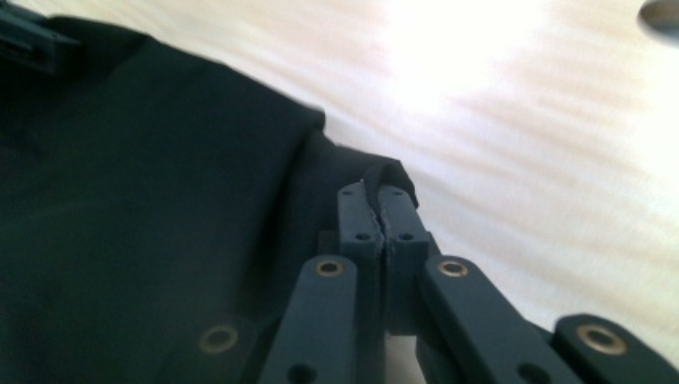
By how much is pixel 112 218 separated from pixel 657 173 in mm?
228

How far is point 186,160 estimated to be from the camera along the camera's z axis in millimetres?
168

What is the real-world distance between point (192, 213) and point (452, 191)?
110mm

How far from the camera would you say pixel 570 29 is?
0.611 ft

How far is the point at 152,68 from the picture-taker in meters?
0.201

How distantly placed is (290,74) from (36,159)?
0.489 ft

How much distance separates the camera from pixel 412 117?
17.2 centimetres

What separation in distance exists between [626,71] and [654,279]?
0.104m

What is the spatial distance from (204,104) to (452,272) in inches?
6.25

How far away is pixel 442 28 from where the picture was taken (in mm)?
207

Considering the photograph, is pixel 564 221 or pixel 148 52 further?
pixel 148 52

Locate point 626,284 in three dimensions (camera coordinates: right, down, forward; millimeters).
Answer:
(96, 31, 115)

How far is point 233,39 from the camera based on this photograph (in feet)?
0.794

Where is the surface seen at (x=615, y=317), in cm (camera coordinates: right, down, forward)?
(8.9, 4.0, 11.0)

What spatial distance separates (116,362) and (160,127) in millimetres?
116

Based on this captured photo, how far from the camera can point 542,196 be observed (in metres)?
0.138

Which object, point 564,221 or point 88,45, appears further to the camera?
point 88,45

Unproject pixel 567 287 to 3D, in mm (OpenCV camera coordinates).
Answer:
(78, 33, 118)

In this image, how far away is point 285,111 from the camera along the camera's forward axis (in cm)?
17.2

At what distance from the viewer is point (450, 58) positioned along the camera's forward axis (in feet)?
0.626

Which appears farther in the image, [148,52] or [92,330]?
[148,52]
